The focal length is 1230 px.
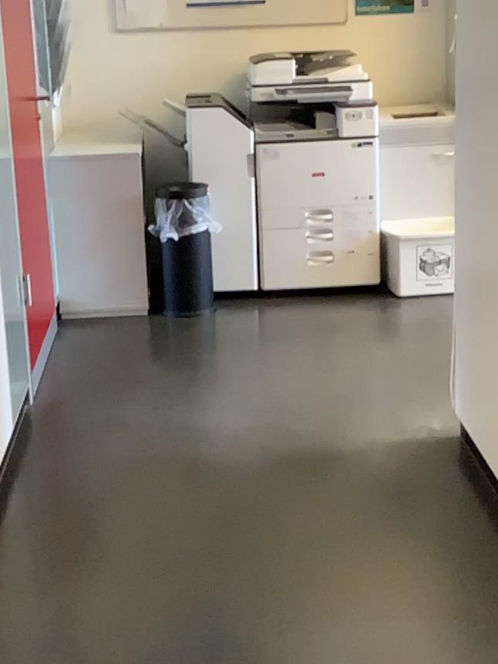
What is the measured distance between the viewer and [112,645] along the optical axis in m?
2.98

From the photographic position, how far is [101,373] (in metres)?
4.94

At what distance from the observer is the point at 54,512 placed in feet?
12.1

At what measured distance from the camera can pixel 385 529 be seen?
139 inches

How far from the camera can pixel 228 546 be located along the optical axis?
3.46 metres

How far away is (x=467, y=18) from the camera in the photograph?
3241 millimetres

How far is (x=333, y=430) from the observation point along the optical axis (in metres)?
4.27

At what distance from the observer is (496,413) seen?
11.7 feet
